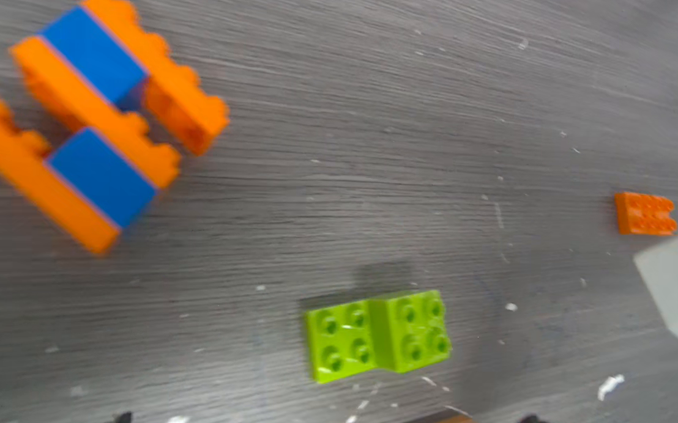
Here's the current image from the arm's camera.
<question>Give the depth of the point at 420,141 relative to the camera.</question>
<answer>Roughly 26.0 cm from the viewpoint.</answer>
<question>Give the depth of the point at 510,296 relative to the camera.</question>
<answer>Roughly 27.5 cm from the viewpoint.</answer>
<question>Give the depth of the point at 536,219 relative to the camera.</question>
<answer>Roughly 30.2 cm from the viewpoint.</answer>
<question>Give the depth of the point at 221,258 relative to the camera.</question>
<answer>Roughly 18.6 cm from the viewpoint.</answer>
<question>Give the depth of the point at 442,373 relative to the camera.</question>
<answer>Roughly 23.7 cm from the viewpoint.</answer>
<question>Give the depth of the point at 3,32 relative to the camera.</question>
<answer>Roughly 15.7 cm from the viewpoint.</answer>
